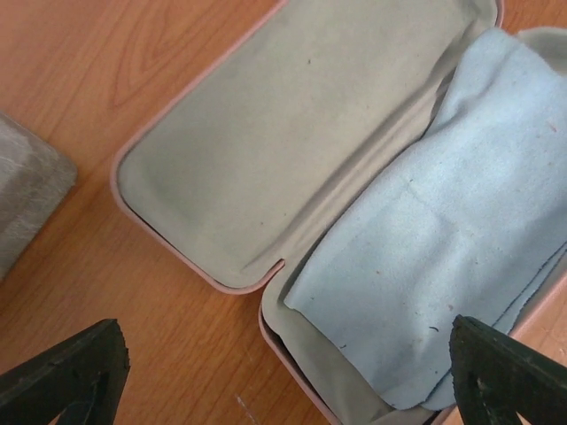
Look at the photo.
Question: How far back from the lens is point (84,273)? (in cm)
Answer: Roughly 15.8 cm.

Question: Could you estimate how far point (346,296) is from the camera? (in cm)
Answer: 12.2 cm.

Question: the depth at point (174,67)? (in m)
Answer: It's roughly 0.181 m from the lens.

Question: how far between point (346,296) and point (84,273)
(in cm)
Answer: Approximately 11.9 cm.

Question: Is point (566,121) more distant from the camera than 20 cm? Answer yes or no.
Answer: No

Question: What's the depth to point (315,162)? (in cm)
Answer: The camera is 14.3 cm from point (315,162).

